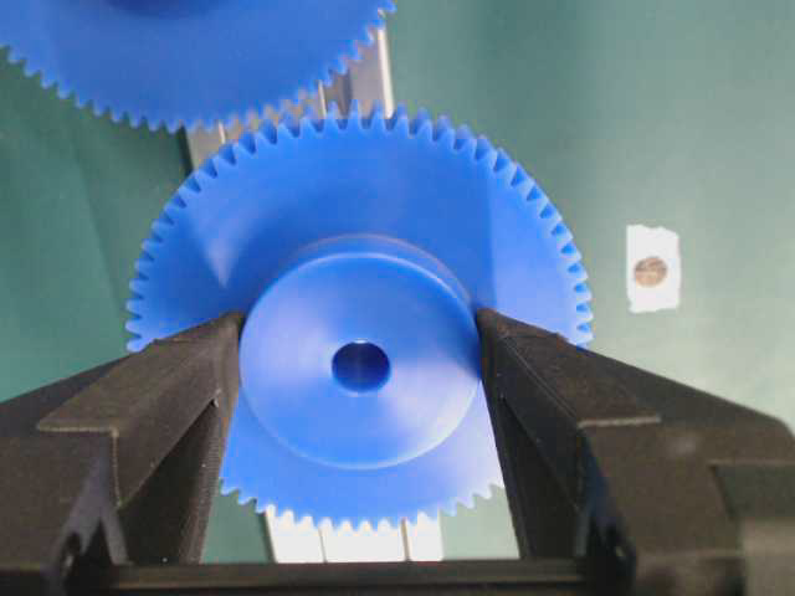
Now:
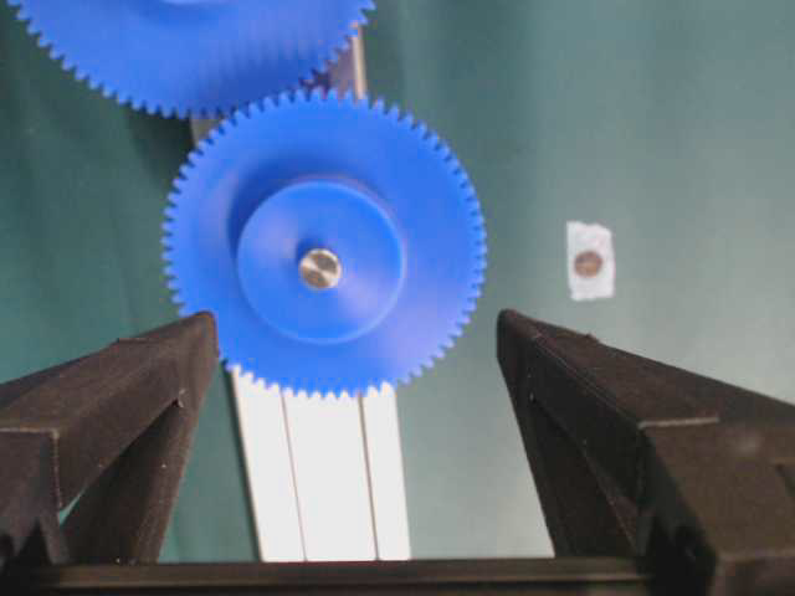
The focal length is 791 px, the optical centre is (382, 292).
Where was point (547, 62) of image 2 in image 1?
[607, 42]
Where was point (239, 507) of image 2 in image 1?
[259, 538]
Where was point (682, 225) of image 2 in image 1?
[761, 226]
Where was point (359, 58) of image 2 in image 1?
[385, 53]
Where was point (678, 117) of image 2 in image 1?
[762, 103]
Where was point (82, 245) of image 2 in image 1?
[68, 267]
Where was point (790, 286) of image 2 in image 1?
out of view
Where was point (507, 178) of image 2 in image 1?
[558, 178]
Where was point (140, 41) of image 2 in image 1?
[117, 46]
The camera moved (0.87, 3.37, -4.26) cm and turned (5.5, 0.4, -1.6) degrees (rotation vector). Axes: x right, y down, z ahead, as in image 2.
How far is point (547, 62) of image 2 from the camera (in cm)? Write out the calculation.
In image 1: (607, 42)
Lens distortion: small
Corrected for the turn = (607, 42) rotated by (-5.5, -0.4, 1.6) degrees = (601, 130)
Disparity in y = 130 - 62 = 68 px
Pixels from centre = 130 - 292 = -162 px
Depth = (focal length * move down - pixels from centre * move ahead) / disparity = (791 * 3.37 - (-162) * (-4.26)) / 68 = (2665.67 - 690.12) / 68 = 1975.55 / 68 = 29.1 cm
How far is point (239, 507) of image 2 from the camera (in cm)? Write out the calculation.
In image 1: (259, 538)
Lens distortion: small
Corrected for the turn = (259, 538) rotated by (-5.5, -0.4, 1.6) degrees = (241, 621)
Disparity in y = 621 - 507 = 114 px
Pixels from centre = 621 - 292 = 329 px
Depth = (focal length * move down - pixels from centre * move ahead) / disparity = (791 * 3.37 - 329 * (-4.26)) / 114 = (2665.67 - (-1401.54)) / 114 = 4067.21 / 114 = 35.7 cm
